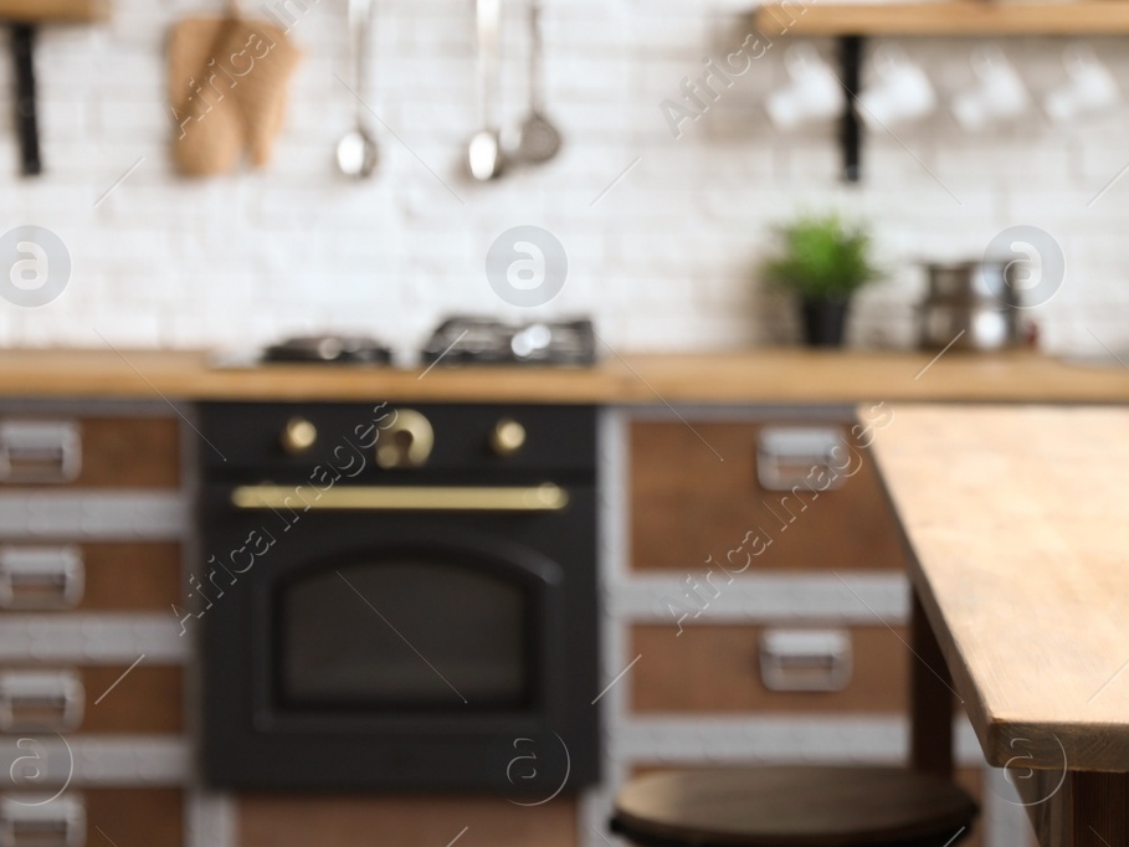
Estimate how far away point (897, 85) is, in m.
4.113
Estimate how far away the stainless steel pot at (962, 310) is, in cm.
403.5
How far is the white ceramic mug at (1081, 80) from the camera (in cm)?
413.7
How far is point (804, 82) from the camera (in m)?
4.102
